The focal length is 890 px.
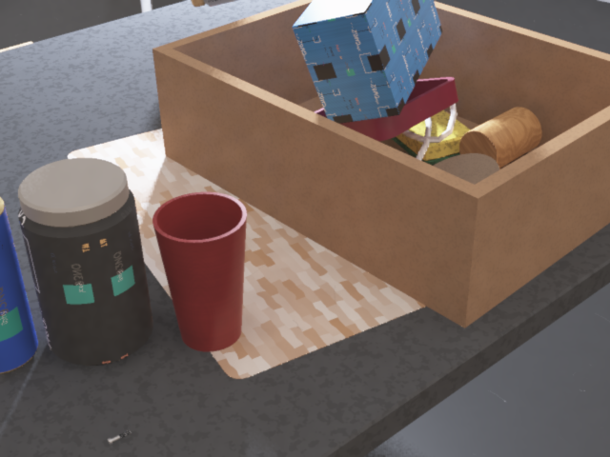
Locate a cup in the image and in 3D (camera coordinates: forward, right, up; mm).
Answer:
(204,266), at (627, -71, -27)

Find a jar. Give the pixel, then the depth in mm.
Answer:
(86, 260), 613 mm

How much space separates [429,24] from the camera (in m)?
0.86

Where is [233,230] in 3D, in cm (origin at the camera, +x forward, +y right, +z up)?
(62.4, -5.0, -0.2)

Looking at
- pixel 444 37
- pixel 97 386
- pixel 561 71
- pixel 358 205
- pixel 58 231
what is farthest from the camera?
pixel 444 37

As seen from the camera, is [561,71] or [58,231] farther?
[561,71]

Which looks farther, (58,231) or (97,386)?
(97,386)

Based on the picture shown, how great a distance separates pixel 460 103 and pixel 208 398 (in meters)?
0.50

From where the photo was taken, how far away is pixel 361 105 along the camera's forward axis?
2.583ft

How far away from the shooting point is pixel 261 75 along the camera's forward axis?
0.98 m

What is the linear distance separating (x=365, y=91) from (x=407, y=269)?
16.6 cm

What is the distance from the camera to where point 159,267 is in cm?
77.6

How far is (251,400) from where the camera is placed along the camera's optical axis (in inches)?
25.09

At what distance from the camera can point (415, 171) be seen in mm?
669

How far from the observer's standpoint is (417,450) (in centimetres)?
159.0

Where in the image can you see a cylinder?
(504, 136)

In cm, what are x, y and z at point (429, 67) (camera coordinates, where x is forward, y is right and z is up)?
(100.5, 14.1, 18.3)

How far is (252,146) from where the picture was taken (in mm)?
817

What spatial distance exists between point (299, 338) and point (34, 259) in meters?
0.21

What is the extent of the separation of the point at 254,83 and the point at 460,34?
0.23 m
